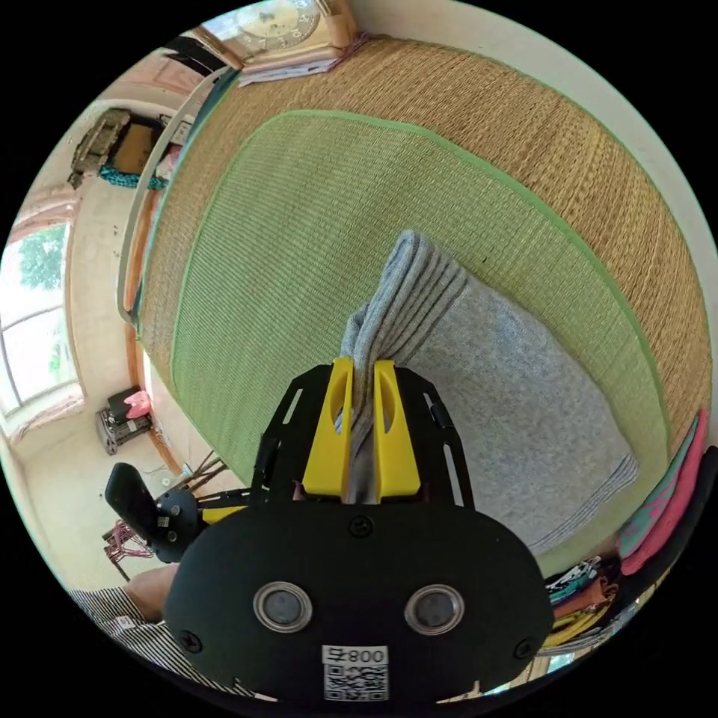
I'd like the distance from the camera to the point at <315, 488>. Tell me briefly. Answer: Maybe 2.3 inches.
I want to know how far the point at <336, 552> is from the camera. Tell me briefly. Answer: Close to 1.5 inches.
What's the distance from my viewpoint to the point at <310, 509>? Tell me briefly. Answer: Approximately 1.9 inches.
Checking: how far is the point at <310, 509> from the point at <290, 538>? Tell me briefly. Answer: 0.4 inches or so.
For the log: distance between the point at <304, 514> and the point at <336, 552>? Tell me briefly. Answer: Straight line: 0.5 inches.
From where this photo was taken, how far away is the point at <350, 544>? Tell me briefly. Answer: 1.6 inches.
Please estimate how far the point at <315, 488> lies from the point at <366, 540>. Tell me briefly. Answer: Looks like 0.9 inches.
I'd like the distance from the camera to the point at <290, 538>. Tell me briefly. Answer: It's about 1.6 inches away.
